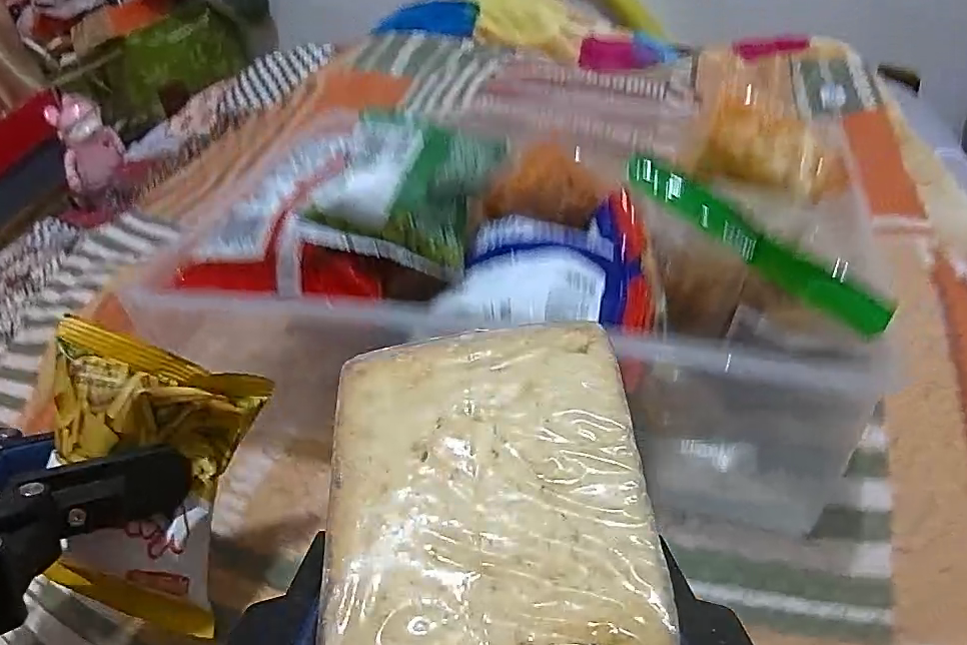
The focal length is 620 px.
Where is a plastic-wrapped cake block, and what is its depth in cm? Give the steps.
Location: (494, 518)
Opposite edges: (325, 572), (652, 520)
Size in pixels = √((652 − 325)² + (572 − 520)²) = 331 px
True size ≈ 5.2 cm
Distance from the camera = focal length × true size ÷ size in pixels = 620 × 5.2 ÷ 331 = 9.7 cm
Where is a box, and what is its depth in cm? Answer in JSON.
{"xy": [754, 428], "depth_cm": 14.9}
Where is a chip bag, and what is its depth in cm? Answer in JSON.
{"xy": [143, 408], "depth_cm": 14.9}
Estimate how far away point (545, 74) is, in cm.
56.8
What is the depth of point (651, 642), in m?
0.079
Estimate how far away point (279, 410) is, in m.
0.223
